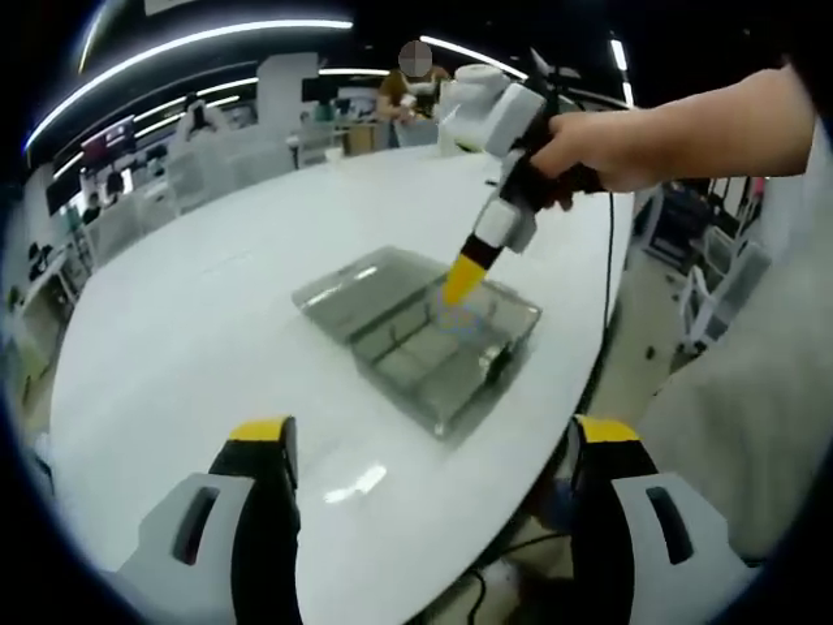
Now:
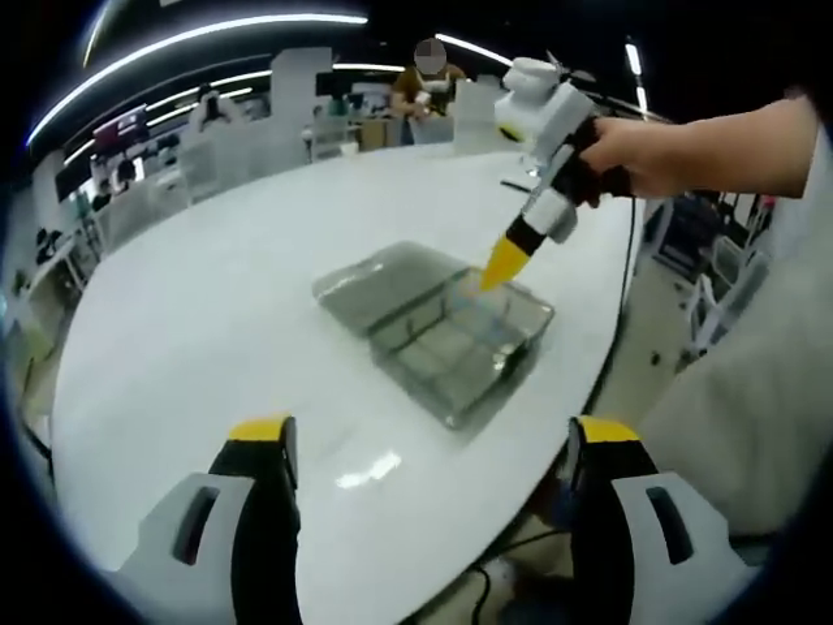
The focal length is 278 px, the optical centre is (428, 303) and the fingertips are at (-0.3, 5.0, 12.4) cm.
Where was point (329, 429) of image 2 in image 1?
[314, 441]
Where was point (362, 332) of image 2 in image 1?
[345, 340]
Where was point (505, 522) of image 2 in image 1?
[498, 529]
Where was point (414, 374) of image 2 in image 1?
[394, 383]
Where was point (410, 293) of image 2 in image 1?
[392, 299]
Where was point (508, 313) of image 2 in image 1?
[493, 315]
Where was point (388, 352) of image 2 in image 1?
[371, 360]
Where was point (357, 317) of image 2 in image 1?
[340, 325]
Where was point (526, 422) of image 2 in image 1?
[515, 426]
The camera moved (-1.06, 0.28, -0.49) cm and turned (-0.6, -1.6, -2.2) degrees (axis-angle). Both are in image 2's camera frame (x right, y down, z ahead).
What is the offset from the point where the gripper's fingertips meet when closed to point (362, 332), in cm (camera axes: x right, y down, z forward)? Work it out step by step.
Match in image 1: (345, 340)
Lens distortion: too large to triangulate
Depth by eye ≈ 25.2 cm
Right of the camera ≈ -6.1 cm
Down from the camera ≈ 2.8 cm
From the fingertips = (right, down, depth) − fingertips = (-6.1, 2.8, 25.2) − (-0.3, 5.0, 12.4) = (-5.8, -2.2, 12.8) cm
Is that point where the fingertips would close? no
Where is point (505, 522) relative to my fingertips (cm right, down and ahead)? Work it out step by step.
Match in image 1: (498, 529)
Lens distortion: too large to triangulate
Depth by eye ≈ 15.7 cm
Right of the camera ≈ 6.0 cm
Down from the camera ≈ 16.9 cm
From the fingertips = (right, down, depth) − fingertips = (6.0, 16.9, 15.7) − (-0.3, 5.0, 12.4) = (6.3, 11.9, 3.3) cm
Is that point where the fingertips would close? no
